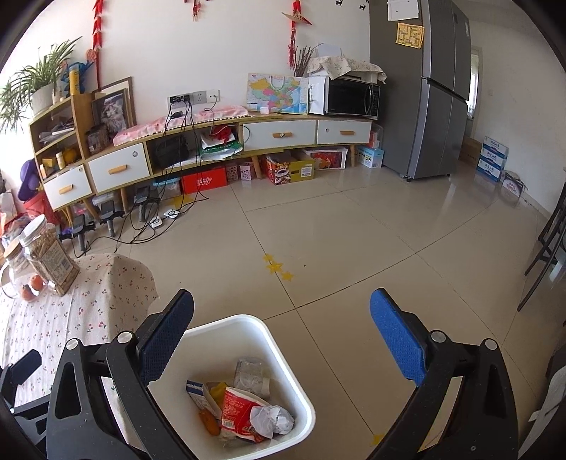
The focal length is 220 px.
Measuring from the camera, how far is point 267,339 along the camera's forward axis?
0.300m

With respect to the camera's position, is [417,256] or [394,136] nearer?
[417,256]

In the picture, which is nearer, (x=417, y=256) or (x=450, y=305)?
(x=450, y=305)

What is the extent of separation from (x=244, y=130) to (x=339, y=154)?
716mm

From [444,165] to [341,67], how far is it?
1234 millimetres

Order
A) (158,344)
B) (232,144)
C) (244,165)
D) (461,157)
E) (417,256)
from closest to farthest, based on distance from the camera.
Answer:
(158,344) < (417,256) < (232,144) < (244,165) < (461,157)

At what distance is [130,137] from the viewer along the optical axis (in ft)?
2.938

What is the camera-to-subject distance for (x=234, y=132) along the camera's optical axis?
3.838 ft

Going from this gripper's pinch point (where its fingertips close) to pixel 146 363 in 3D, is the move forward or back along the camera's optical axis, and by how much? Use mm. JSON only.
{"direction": "back", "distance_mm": 73}

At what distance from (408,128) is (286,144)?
0.895m

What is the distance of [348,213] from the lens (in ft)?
3.474

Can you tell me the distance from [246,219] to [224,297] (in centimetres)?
43.7

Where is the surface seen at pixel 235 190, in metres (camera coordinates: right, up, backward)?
(-0.282, 0.236, -1.245)

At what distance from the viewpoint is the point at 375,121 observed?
145.9 centimetres

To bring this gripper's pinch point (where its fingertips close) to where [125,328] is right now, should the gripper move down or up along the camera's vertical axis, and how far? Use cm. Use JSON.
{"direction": "down", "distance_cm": 13.7}

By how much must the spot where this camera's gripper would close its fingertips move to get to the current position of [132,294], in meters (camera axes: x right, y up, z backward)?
(-0.346, -0.109, -0.270)

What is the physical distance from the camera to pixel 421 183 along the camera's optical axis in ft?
4.677

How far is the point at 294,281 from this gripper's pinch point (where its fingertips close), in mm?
612

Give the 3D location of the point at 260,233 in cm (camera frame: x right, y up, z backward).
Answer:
(-9.7, -0.7, -93.7)

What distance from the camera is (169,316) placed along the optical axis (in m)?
0.079

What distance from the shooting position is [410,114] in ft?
3.867

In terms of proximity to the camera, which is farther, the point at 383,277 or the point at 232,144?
the point at 232,144

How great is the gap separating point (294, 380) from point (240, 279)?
0.516 m

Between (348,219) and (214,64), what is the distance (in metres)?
1.239

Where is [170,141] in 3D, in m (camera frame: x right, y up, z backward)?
(-0.630, 0.502, -1.029)

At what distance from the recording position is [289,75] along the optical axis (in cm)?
122.3

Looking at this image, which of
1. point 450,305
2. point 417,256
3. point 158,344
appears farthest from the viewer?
point 417,256
